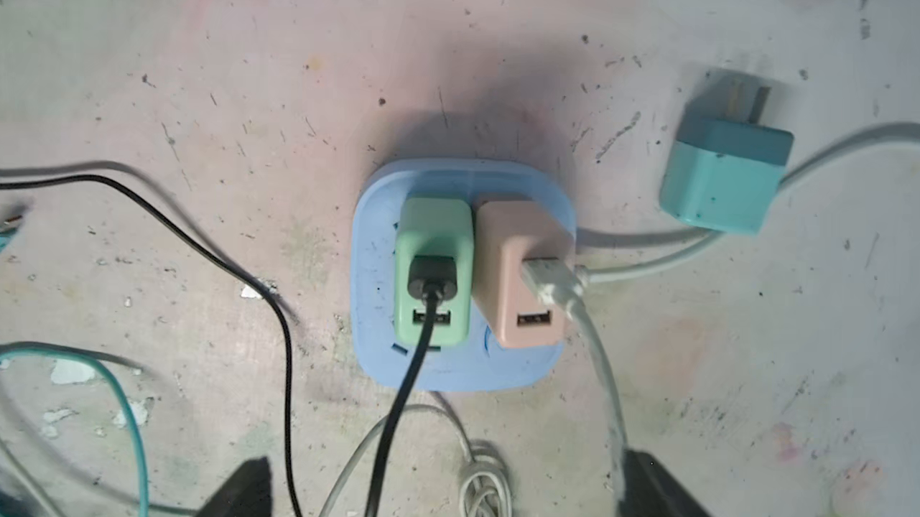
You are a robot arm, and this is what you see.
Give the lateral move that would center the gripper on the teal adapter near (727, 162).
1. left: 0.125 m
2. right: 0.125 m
2
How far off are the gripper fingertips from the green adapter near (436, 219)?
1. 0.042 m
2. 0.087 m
2
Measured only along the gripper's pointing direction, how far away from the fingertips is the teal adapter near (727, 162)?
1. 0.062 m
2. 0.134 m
2
